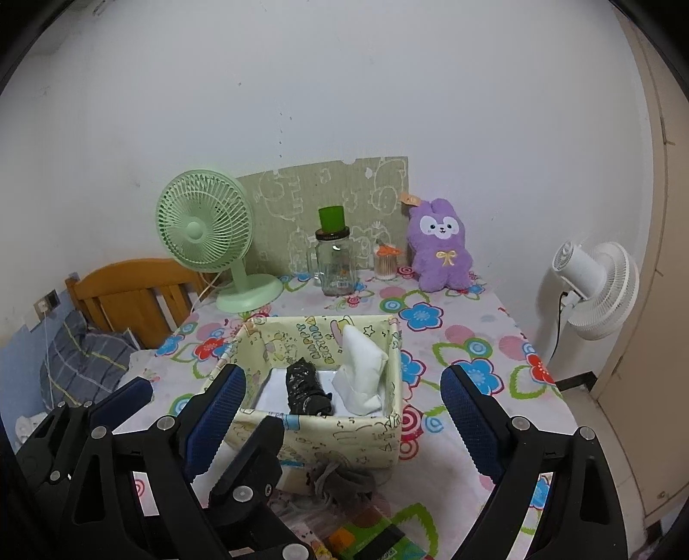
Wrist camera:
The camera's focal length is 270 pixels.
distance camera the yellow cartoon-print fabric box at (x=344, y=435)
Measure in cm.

About 19.8 centimetres

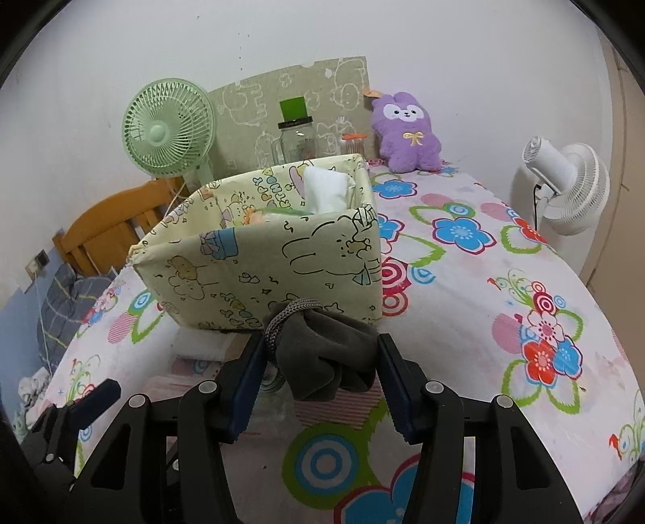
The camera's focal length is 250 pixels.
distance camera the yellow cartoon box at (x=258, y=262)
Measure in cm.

About 15.2 centimetres

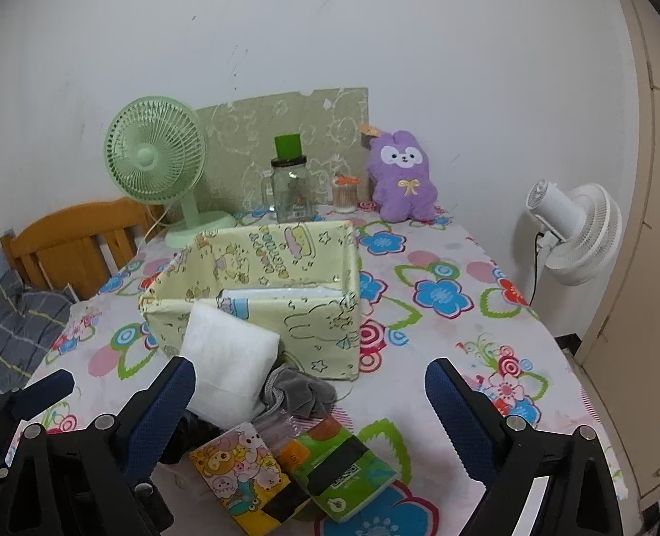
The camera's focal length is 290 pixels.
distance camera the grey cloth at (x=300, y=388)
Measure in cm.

About 20.0 centimetres

